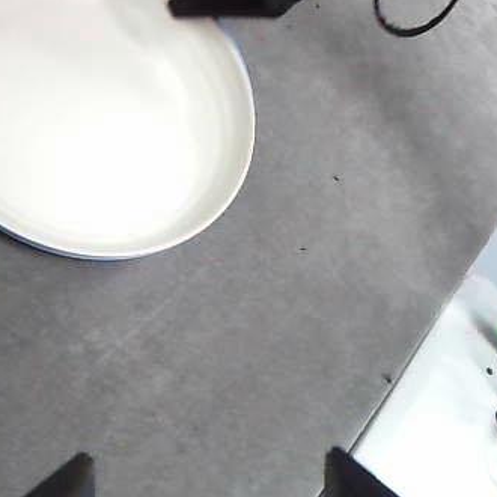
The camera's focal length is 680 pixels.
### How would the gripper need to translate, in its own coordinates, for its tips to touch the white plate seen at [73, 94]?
left 9.0cm; up 4.5cm; forward 35.3cm

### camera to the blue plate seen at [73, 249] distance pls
37.4cm

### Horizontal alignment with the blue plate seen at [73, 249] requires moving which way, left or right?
left

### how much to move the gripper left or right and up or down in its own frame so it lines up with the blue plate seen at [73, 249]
left 7.7cm; down 3.1cm

